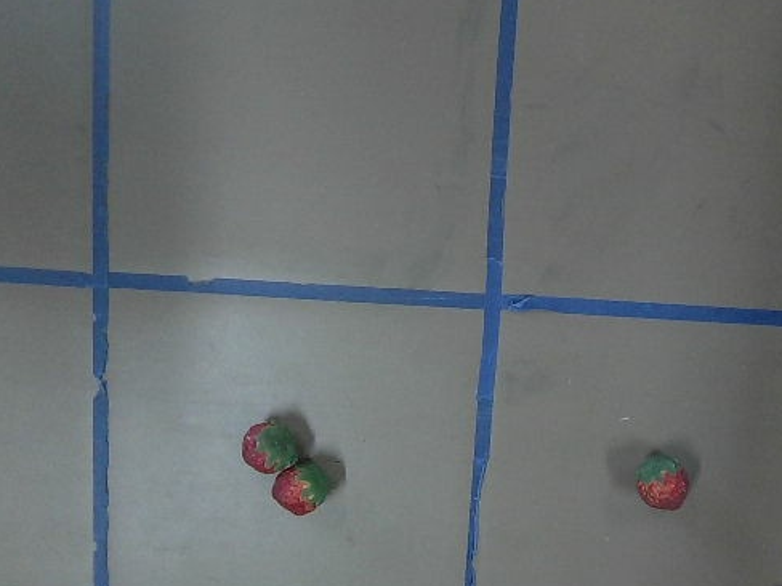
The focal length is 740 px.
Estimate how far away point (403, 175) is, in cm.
45.2
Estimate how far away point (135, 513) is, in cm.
48.1
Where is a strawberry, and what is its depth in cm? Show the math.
Pixel: (268, 444)
Edge pixels: (242, 455), (296, 439)
Size in pixels = √((296 − 242)² + (455 − 439)²) = 56 px
True size ≈ 3.3 cm
Distance = focal length × true size / size in pixels = 740 × 3.3 / 56 = 43.6 cm
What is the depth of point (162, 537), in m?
0.483
